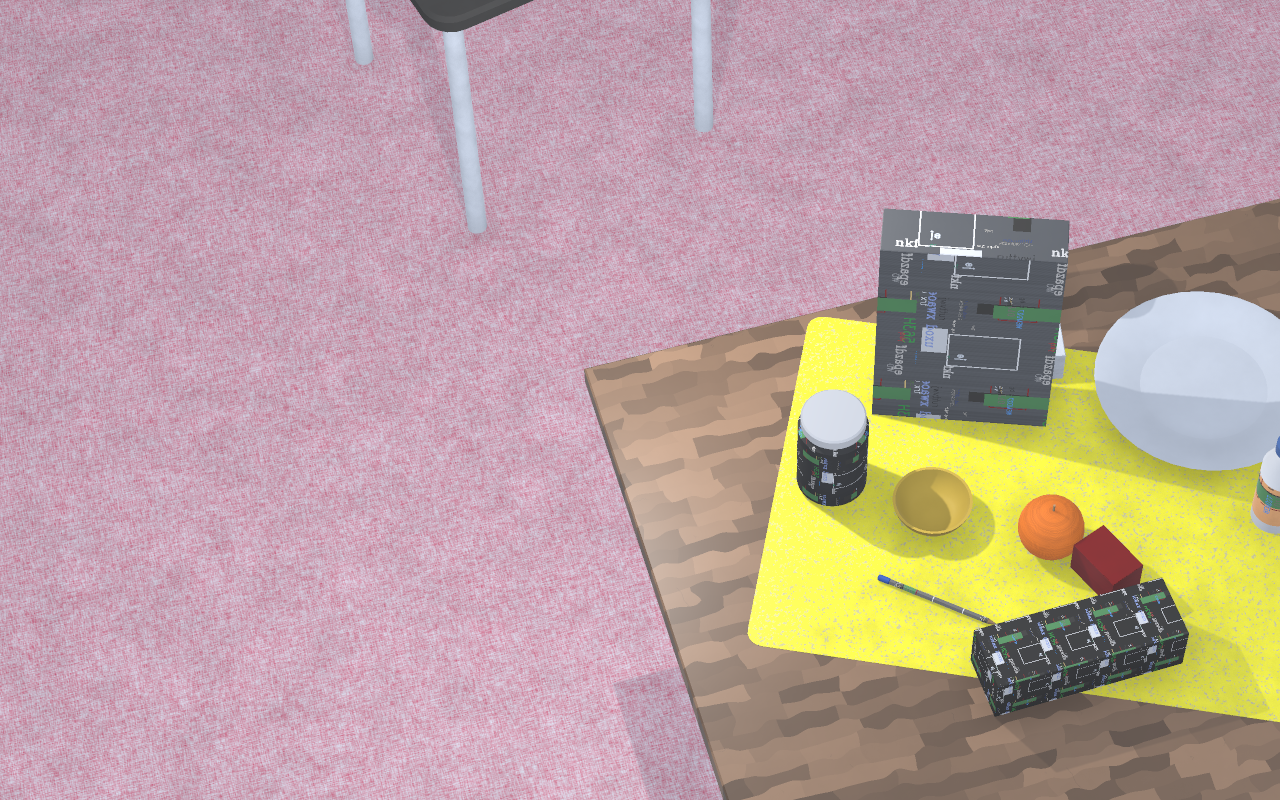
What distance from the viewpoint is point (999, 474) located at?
327.2 cm

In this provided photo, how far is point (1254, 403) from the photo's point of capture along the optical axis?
3.31 meters

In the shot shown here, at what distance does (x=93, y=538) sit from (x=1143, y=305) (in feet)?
4.95

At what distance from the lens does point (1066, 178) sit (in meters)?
4.36

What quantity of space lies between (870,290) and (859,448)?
3.603ft

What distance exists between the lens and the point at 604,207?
14.288 ft

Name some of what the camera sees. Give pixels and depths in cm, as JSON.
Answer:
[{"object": "box", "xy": [968, 316], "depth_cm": 315.7}, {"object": "pencil", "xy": [934, 599], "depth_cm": 317.5}]

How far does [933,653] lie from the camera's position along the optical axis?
3144 mm

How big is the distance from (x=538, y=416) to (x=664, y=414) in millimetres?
827

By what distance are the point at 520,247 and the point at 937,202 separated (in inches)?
24.06

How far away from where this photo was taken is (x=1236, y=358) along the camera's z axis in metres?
3.35

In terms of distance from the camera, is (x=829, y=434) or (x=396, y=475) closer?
(x=829, y=434)

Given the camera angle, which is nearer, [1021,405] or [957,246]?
[957,246]

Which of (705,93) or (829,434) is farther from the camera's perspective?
(705,93)

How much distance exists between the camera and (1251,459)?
3.25m

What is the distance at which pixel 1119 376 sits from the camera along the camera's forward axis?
10.920ft

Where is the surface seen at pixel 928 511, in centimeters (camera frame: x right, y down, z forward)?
(31.4, 12.2, 324.2)

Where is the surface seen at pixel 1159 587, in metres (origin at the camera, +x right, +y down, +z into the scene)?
(0.543, 0.196, 3.108)
